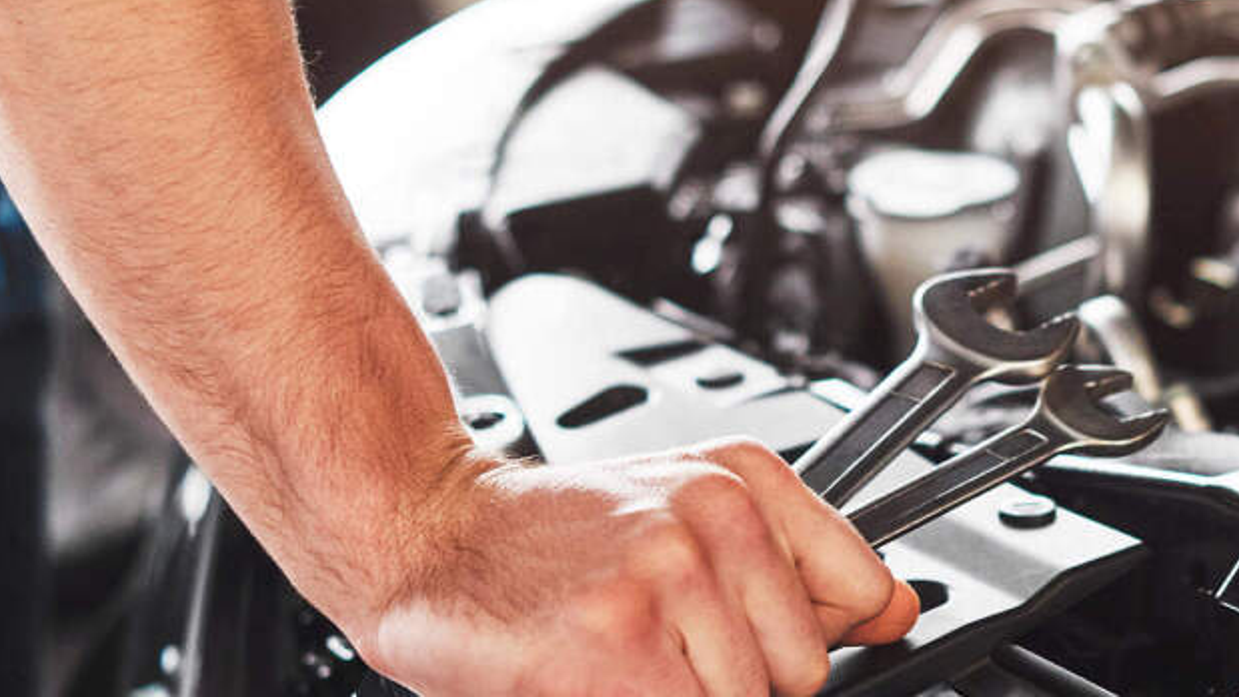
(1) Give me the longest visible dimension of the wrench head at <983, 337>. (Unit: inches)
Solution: 1.7
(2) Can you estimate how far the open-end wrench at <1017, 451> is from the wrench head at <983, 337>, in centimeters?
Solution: 4.0
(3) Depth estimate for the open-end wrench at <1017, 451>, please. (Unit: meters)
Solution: 0.641
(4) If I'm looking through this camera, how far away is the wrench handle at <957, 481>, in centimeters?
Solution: 62.9
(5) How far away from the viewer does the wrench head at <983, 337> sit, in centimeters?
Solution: 66.9
